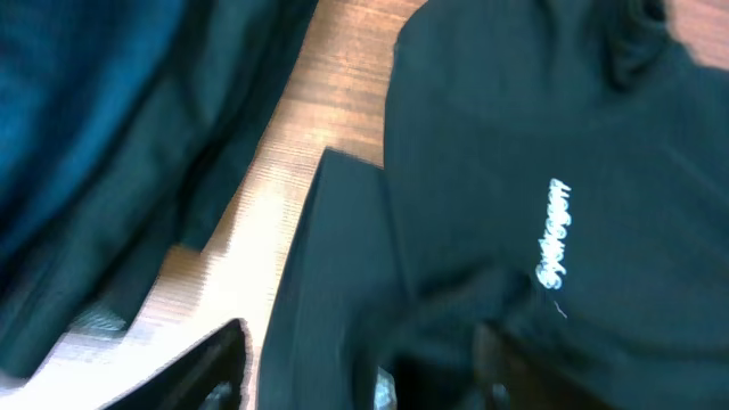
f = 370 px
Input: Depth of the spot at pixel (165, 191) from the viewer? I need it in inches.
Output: Its depth is about 6.3 in.
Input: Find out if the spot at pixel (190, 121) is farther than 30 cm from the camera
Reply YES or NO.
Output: NO
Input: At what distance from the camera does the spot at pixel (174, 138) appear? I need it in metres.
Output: Close to 0.153 m.
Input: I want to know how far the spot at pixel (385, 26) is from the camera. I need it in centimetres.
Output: Close to 22.6 cm.
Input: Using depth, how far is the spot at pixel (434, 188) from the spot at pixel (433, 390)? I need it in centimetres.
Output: Approximately 11.6 cm.
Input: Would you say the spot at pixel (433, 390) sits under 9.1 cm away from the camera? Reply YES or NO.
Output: NO
